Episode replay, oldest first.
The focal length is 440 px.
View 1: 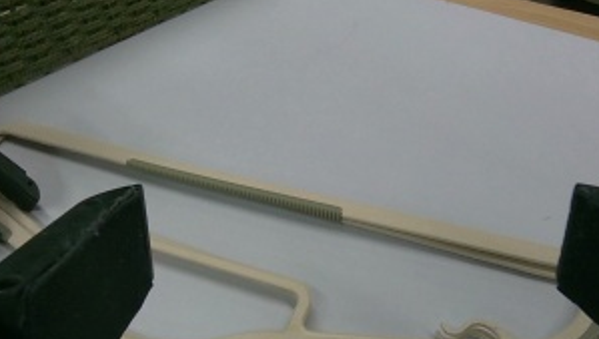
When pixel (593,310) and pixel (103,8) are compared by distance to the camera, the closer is pixel (593,310).
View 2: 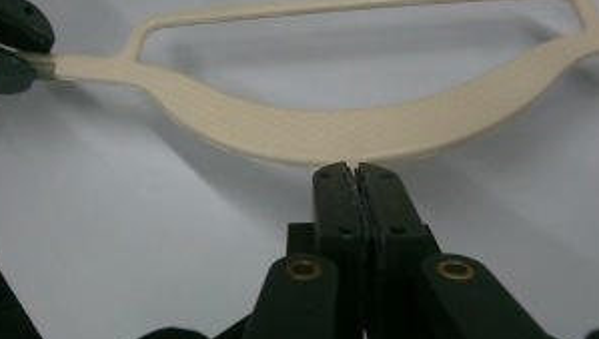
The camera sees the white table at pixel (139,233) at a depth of 14 centimeters.
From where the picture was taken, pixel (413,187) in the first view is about 26 centimeters away.
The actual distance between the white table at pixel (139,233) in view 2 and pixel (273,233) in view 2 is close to 5 centimeters.
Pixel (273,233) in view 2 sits 13 centimeters from the camera.
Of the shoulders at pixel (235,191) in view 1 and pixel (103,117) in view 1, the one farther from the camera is pixel (103,117) in view 1.
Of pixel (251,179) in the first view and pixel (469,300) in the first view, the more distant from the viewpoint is pixel (251,179) in the first view.
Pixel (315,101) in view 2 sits 15 centimeters from the camera.
